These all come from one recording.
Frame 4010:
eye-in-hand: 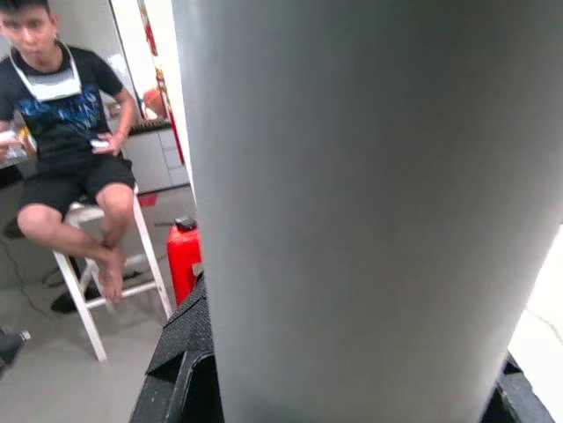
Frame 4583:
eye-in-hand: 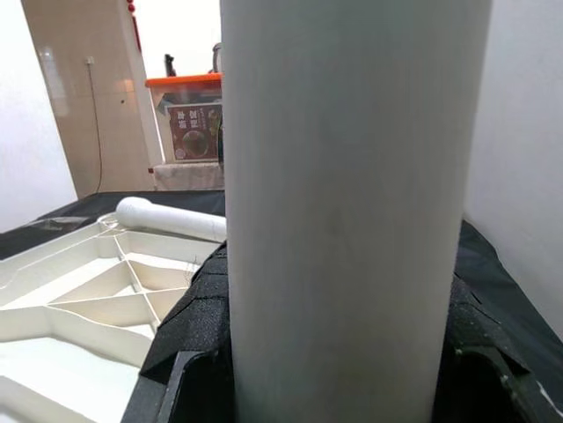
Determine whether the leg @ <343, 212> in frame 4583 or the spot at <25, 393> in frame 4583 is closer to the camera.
leg @ <343, 212> in frame 4583
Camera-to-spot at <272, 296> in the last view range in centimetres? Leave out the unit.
5.4
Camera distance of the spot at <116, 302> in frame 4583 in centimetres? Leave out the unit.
31.7
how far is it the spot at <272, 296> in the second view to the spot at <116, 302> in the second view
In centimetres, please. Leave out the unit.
31.0
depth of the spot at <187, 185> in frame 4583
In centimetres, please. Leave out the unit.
114.5
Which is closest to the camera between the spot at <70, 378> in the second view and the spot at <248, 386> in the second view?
spot at <248, 386> in the second view
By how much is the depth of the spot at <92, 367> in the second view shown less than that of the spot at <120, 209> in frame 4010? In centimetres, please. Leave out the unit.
105.7
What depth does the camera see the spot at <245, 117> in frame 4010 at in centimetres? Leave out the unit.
4.6
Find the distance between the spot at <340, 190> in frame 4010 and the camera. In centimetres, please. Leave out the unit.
4.6
